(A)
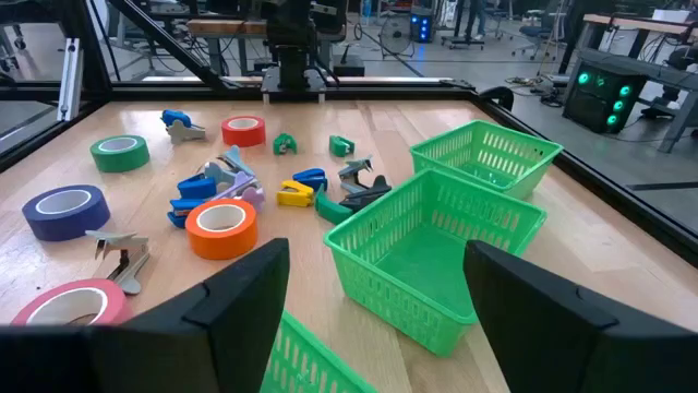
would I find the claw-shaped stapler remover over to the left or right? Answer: left
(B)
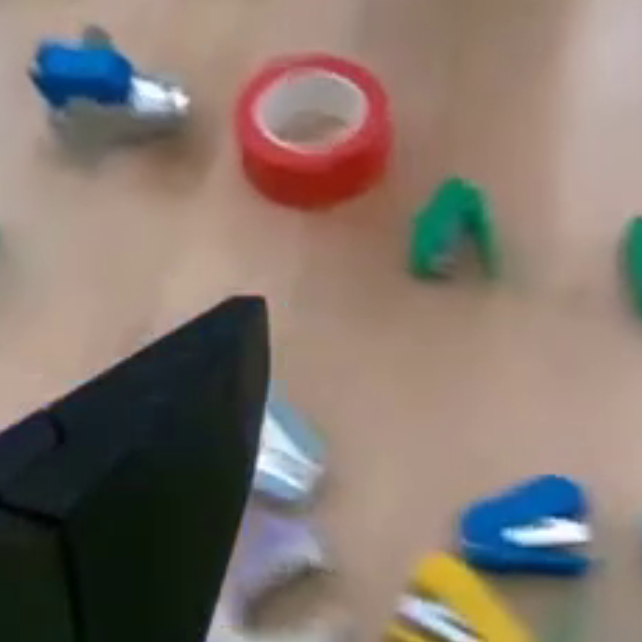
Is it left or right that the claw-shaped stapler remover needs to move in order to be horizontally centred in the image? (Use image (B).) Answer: left
